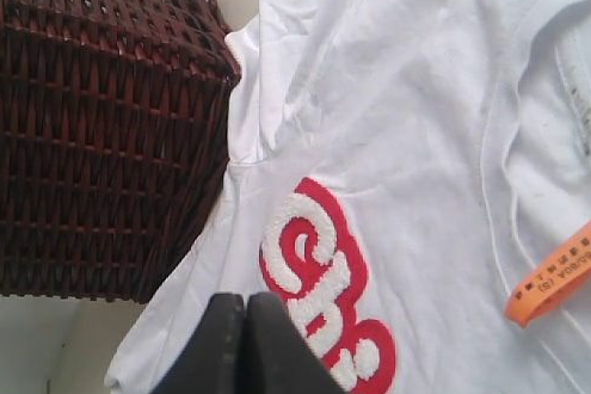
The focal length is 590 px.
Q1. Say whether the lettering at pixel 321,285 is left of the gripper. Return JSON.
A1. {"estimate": false}

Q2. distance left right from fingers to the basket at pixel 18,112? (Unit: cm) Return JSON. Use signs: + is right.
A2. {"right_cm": -16.2}

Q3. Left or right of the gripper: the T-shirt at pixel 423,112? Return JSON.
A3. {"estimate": "right"}

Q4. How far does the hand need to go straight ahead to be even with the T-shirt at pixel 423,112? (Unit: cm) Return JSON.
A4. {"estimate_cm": 18.9}

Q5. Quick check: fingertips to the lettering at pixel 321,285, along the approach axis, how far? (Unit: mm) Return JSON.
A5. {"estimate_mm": 206}

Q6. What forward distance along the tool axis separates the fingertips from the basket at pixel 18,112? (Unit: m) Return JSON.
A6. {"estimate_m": 0.326}

